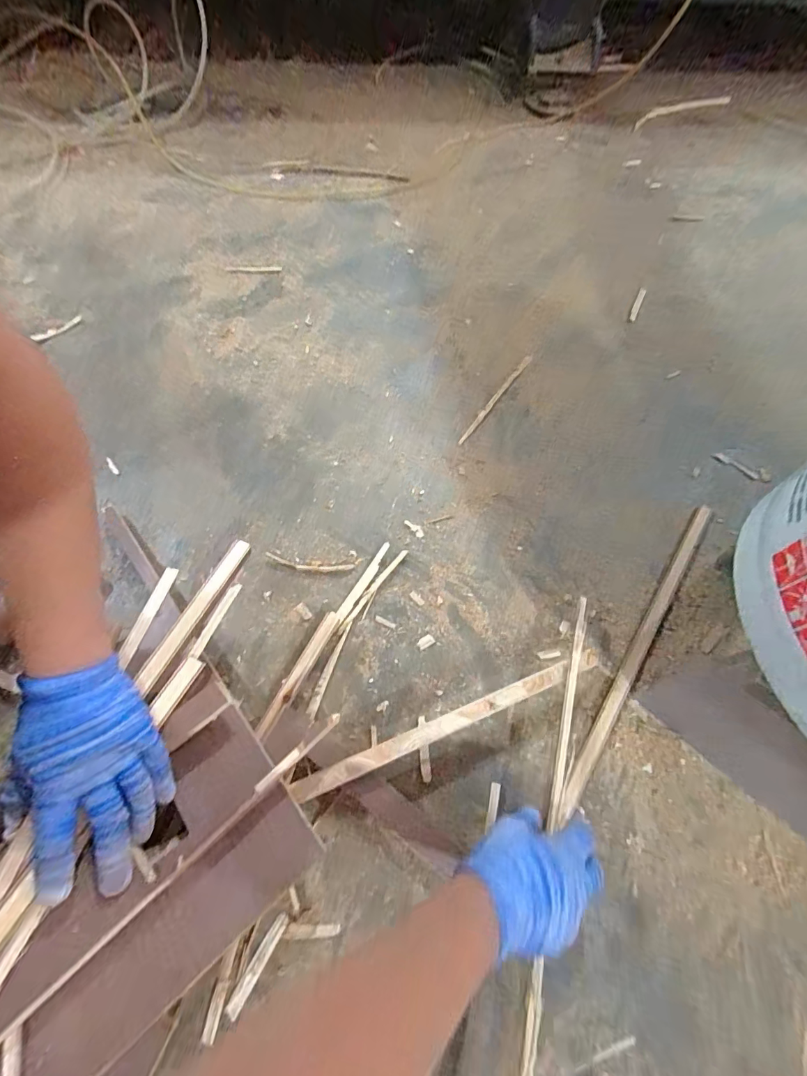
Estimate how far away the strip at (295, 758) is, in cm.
36.5
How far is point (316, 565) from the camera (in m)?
0.53
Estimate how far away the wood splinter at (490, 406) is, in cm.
67.5
